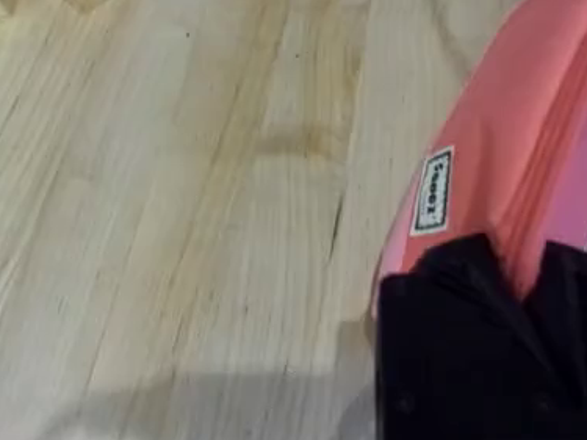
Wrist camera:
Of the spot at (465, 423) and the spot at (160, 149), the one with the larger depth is the spot at (160, 149).
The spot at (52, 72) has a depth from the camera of 31.5cm.
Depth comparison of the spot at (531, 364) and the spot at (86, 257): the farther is the spot at (86, 257).
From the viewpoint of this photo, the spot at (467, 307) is 12.5cm away.
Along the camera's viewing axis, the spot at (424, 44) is 31.4cm out.
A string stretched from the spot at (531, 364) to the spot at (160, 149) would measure 22.7cm.
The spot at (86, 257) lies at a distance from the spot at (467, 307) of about 20.0cm.
